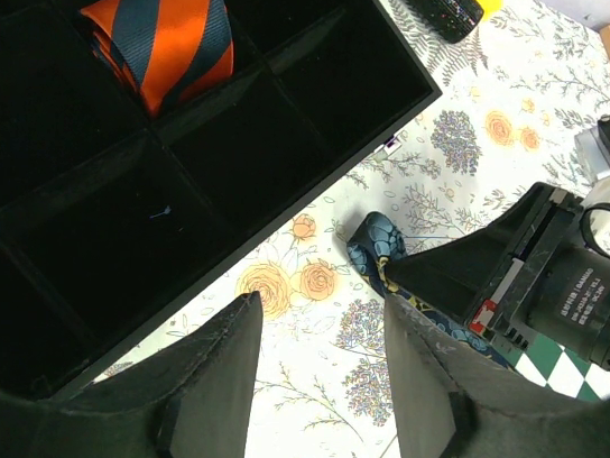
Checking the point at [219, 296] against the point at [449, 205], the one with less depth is the point at [219, 296].
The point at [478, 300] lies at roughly twenty-eight centimetres from the camera.
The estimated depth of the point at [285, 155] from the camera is thirty-one centimetres.
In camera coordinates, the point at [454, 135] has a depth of forty-three centimetres.
